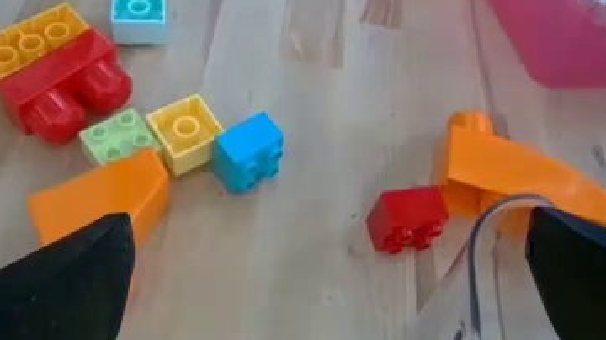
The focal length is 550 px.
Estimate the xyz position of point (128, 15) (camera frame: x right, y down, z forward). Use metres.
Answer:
(-0.107, -0.094, 0.330)

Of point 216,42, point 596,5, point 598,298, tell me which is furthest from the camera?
point 596,5

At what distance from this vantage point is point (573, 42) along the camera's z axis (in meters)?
0.348

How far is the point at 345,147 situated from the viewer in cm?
32.8

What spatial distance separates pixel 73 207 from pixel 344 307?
0.137m

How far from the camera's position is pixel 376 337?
271 millimetres

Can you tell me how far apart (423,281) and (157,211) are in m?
0.141

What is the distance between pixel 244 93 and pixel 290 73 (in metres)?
0.035

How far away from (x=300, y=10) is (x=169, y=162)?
0.531 feet

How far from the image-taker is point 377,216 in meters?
0.286

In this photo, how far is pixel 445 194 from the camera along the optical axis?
298 millimetres

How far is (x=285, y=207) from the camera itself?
300 mm

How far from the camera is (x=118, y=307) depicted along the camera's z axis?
0.099 metres

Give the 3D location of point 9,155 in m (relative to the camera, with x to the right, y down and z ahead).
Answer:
(-0.156, -0.008, 0.287)

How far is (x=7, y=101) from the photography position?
27.6 cm

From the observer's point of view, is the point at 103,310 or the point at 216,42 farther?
the point at 216,42

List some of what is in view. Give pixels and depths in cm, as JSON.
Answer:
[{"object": "small red block", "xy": [406, 214], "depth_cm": 27.5}]

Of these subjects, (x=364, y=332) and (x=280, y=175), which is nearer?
(x=364, y=332)
